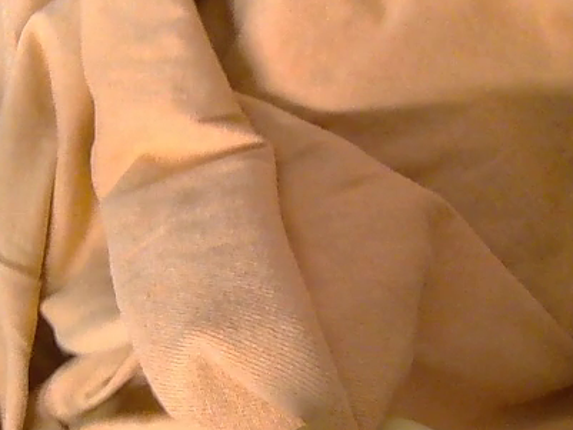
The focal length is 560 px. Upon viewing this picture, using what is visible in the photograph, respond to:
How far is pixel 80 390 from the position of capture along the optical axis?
0.165 m

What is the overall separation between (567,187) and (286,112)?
7.3cm

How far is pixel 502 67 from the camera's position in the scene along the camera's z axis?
0.433ft

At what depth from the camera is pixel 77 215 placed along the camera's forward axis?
175mm

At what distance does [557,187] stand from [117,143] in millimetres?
110

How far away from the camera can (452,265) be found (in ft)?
0.400

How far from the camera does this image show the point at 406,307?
0.109 metres

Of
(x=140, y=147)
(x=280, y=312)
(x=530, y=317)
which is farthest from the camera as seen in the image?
(x=140, y=147)

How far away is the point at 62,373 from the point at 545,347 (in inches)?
5.33

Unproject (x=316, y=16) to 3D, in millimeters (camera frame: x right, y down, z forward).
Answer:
(8, -52, 147)

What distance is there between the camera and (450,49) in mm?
136

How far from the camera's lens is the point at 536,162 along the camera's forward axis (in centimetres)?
12.9

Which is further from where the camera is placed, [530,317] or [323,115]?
[323,115]

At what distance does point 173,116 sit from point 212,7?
5.2 centimetres

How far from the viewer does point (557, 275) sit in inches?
4.89

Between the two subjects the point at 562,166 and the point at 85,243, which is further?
the point at 85,243

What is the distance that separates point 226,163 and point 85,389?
8.3 cm

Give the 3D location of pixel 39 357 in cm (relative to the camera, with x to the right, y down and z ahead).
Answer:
(-7.8, 4.5, 18.4)

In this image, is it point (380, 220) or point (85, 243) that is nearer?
point (380, 220)

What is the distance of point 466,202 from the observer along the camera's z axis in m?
0.132

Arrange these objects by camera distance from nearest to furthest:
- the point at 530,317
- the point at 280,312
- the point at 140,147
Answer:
the point at 280,312
the point at 530,317
the point at 140,147

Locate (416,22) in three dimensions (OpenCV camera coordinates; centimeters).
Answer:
(3.3, -4.9, 14.0)

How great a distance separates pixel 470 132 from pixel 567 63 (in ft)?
0.092
